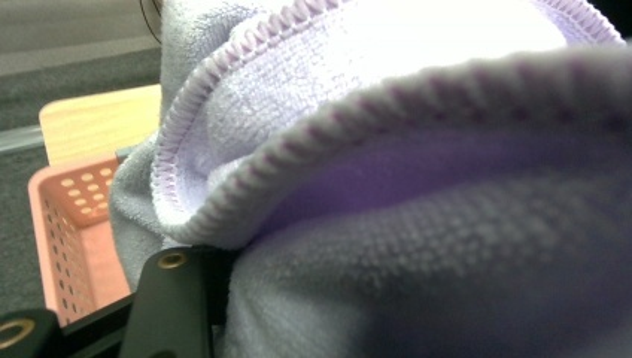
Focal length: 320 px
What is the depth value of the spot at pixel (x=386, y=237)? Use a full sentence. The spot at pixel (x=386, y=237) lies at roughly 6.0 cm from the camera.
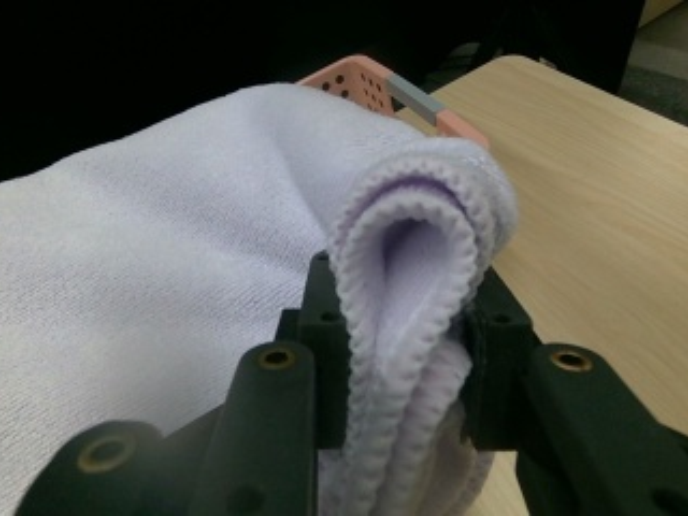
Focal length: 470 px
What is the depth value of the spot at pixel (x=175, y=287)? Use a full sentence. The spot at pixel (x=175, y=287) lies at roughly 14.9 cm from the camera.
